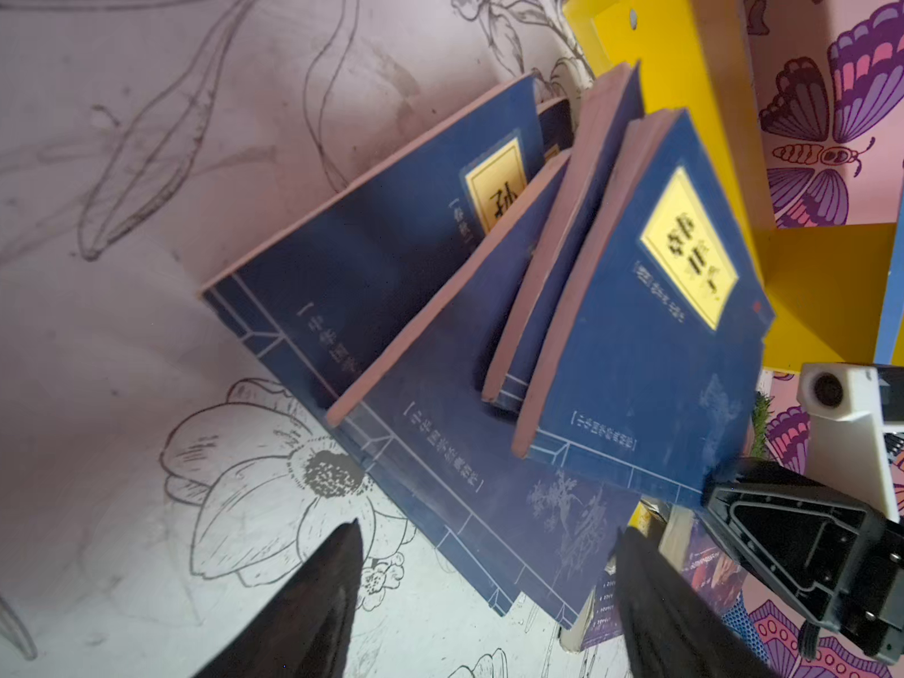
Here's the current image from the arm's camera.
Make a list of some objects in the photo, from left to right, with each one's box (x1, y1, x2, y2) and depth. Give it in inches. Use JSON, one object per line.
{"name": "yellow shelf", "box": [564, 0, 775, 273], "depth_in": 11.3}
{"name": "yellow shelf", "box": [764, 224, 895, 372], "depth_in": 19.5}

